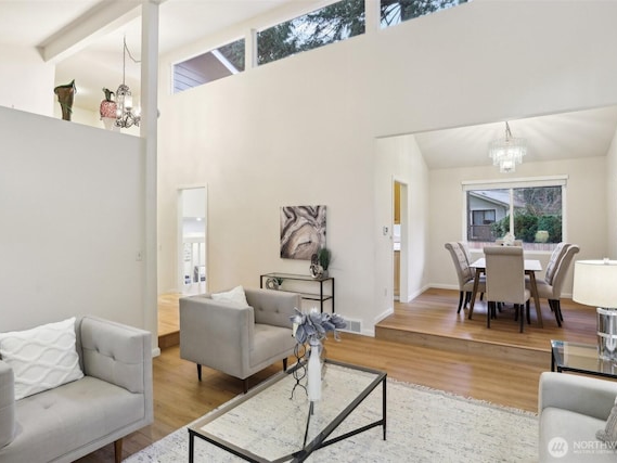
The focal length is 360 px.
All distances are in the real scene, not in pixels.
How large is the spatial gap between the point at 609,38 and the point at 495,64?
930mm

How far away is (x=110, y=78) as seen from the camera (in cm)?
643

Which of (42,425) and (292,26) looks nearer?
(42,425)

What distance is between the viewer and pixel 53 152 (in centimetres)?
300

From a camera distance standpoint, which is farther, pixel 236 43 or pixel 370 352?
pixel 236 43

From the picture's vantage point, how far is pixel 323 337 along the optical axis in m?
2.13

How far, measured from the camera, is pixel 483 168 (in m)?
6.88

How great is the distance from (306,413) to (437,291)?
218 inches

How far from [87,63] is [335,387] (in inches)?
260

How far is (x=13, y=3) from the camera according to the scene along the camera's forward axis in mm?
3881

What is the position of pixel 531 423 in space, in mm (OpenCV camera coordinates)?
(1584, 1363, 2612)

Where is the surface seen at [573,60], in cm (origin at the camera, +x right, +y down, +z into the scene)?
(254, -164, 354)

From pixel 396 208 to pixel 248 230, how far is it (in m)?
2.69

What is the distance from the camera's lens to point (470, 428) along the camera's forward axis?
2554 mm

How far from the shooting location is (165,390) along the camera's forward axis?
3099 millimetres

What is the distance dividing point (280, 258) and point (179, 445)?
3234mm

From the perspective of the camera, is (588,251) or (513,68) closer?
(513,68)

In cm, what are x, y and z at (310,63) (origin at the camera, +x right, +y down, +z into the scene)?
(3, -234, 504)

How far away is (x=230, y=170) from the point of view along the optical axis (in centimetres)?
584

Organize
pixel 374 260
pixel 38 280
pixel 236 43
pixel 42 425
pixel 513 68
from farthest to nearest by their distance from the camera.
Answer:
pixel 236 43, pixel 374 260, pixel 513 68, pixel 38 280, pixel 42 425

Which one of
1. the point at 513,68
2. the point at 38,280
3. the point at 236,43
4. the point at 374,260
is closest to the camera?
the point at 38,280

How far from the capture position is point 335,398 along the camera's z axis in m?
2.12

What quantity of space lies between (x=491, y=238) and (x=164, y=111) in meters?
6.57
